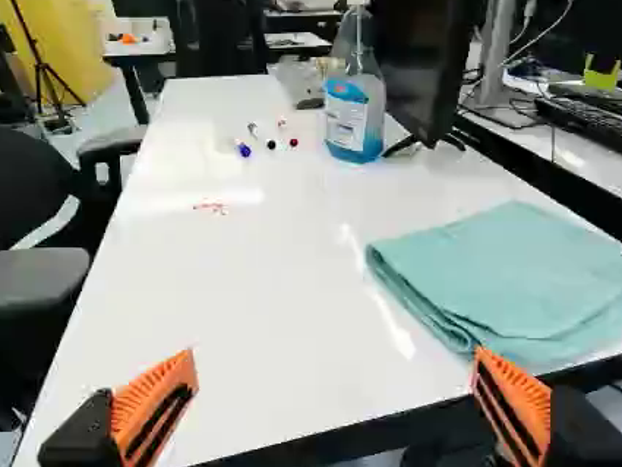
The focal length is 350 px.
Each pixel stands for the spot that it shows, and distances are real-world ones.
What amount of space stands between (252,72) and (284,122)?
2.573ft

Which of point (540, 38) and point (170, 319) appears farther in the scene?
point (540, 38)

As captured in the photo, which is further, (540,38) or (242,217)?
(540,38)

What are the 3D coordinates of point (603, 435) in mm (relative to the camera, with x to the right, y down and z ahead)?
(93, 63, 97)

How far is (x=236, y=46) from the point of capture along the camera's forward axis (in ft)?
4.48

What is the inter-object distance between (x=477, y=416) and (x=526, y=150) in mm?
548

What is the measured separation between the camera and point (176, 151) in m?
0.68

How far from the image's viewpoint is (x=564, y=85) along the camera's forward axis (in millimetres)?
971

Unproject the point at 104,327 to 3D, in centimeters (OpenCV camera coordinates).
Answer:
(-17.5, 8.0, 29.9)

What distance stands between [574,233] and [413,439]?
29.7 centimetres

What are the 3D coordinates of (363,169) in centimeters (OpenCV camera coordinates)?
(8.8, -10.4, 59.5)

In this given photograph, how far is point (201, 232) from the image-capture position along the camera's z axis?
0.44m

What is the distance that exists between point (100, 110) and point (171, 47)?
274.9cm

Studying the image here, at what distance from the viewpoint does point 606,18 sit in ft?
2.07

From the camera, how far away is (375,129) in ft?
1.94

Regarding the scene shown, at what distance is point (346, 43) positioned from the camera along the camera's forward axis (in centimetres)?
56.1

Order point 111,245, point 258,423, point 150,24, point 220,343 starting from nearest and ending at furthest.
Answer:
point 258,423 < point 220,343 < point 111,245 < point 150,24

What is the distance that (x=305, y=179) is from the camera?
22.25 inches

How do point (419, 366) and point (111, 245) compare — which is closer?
point (419, 366)

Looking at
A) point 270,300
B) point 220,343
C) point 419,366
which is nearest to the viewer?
point 419,366

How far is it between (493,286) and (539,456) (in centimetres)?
22.8

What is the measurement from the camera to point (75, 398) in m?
0.23

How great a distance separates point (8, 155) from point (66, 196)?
10.6cm
